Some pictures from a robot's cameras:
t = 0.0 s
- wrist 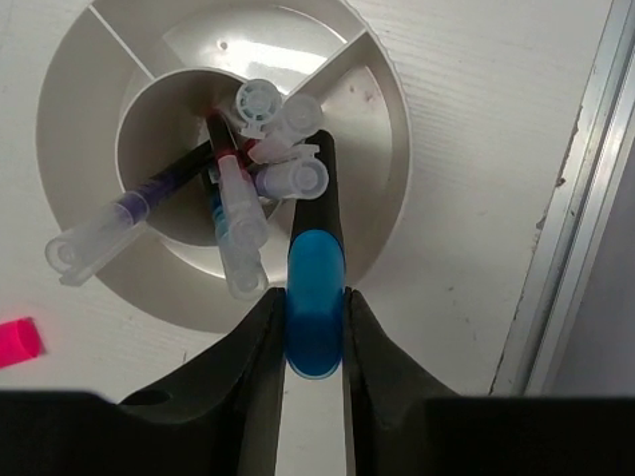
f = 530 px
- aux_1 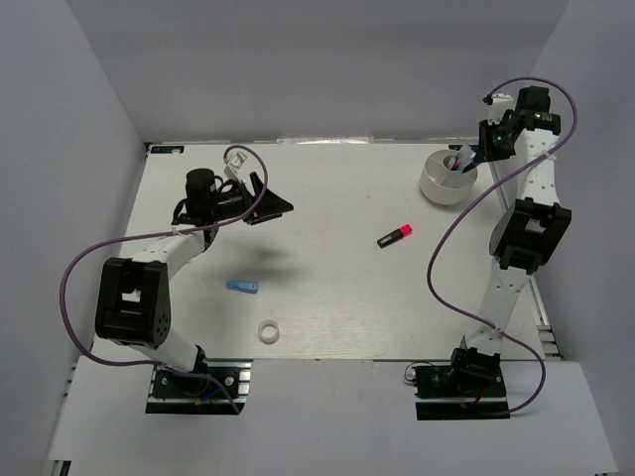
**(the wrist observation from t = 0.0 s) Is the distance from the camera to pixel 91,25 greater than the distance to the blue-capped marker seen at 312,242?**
yes

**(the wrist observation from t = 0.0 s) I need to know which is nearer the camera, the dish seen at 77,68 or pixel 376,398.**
pixel 376,398

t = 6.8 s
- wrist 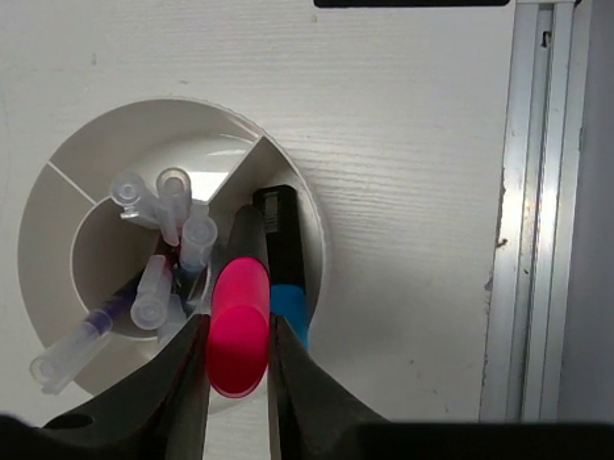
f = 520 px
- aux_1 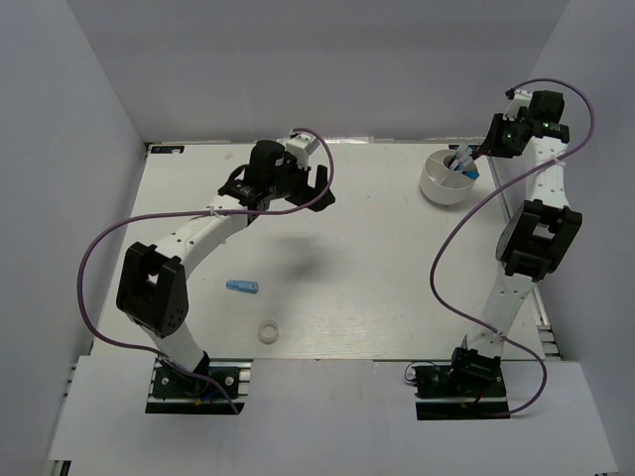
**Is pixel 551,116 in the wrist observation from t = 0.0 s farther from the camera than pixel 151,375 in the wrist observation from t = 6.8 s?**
yes

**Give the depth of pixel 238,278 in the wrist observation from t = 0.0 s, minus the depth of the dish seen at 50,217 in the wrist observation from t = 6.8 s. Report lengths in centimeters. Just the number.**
-10.4

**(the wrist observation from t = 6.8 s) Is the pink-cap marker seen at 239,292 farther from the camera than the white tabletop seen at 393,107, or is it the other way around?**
white tabletop

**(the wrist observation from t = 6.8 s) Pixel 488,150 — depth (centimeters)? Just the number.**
30.8

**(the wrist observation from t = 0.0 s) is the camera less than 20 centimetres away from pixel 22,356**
no

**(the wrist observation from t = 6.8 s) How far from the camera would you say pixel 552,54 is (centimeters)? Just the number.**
32.6

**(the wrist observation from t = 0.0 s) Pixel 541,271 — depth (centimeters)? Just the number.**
30.6

